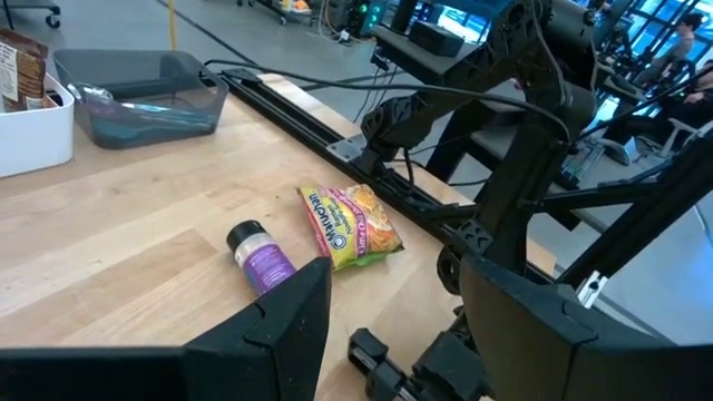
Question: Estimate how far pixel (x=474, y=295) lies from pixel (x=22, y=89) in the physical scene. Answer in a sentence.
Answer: distance from pixel (x=22, y=89) to pixel (x=474, y=295) is roughly 55.7 cm

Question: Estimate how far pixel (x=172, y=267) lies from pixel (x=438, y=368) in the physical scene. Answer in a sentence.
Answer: distance from pixel (x=438, y=368) to pixel (x=172, y=267) is roughly 29.2 cm

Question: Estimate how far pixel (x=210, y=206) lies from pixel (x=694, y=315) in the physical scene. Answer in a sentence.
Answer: distance from pixel (x=694, y=315) to pixel (x=210, y=206) is roughly 305.4 cm

